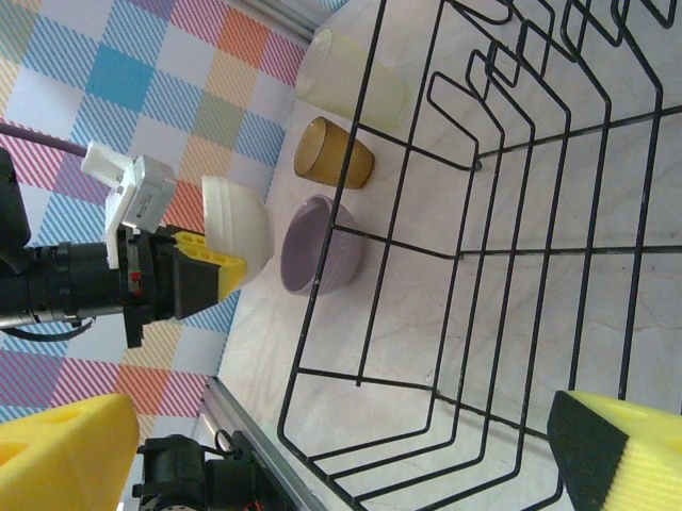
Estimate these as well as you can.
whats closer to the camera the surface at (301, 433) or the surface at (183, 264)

the surface at (183, 264)

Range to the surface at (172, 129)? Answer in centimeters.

around 75.7 cm

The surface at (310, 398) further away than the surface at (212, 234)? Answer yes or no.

yes

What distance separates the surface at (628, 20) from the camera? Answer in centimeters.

around 28.1 cm

